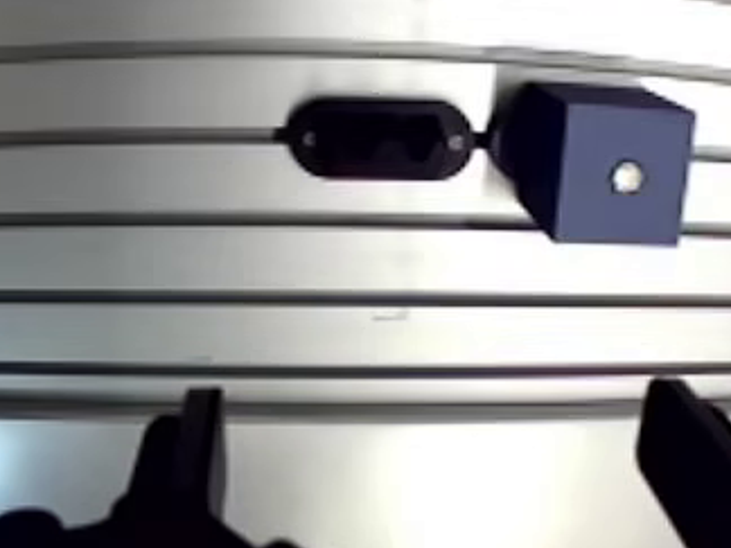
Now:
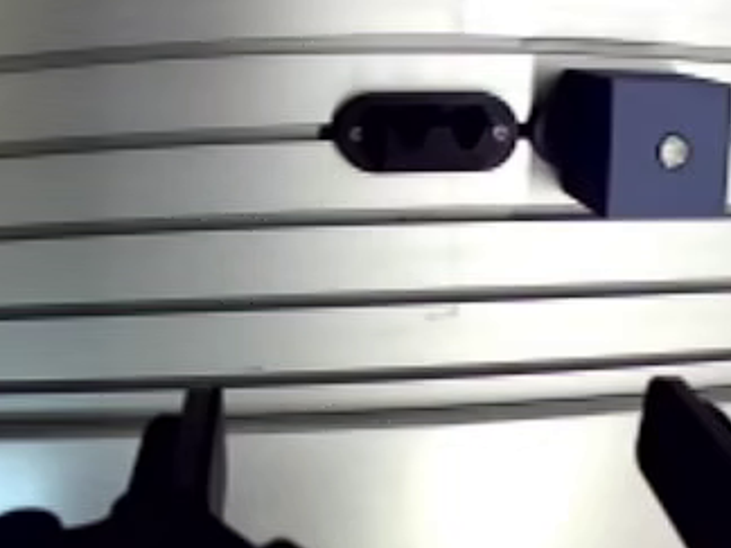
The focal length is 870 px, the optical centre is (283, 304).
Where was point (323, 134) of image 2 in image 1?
[278, 137]
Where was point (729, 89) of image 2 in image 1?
[692, 116]
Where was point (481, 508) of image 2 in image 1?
[425, 503]
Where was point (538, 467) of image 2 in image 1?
[482, 468]
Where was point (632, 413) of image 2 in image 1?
[580, 421]
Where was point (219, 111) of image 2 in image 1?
[177, 111]
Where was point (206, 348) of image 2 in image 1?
[160, 338]
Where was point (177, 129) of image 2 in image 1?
[135, 127]
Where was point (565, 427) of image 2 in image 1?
[511, 430]
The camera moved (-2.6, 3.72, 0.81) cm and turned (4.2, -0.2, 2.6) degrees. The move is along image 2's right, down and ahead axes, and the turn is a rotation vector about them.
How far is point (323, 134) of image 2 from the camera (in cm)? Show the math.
Match in image 1: (278, 137)
Lens distortion: small
Corrected for the turn = (278, 137) rotated by (-4.2, 0.2, -2.6) degrees = (275, 203)
Disparity in y = 203 - 134 = 69 px
Pixels from centre = 203 - 304 = -101 px
Depth = (focal length · move down - pixels from centre · move ahead) / disparity = (870 · 3.72 - (-101) · 0.81) / 69 = (3236.4 - (-81.81)) / 69 = 3318.21 / 69 = 48.1 cm
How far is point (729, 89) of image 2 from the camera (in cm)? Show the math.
Match in image 1: (692, 116)
Lens distortion: too large to triangulate
Depth by eye ≈ 40.5 cm
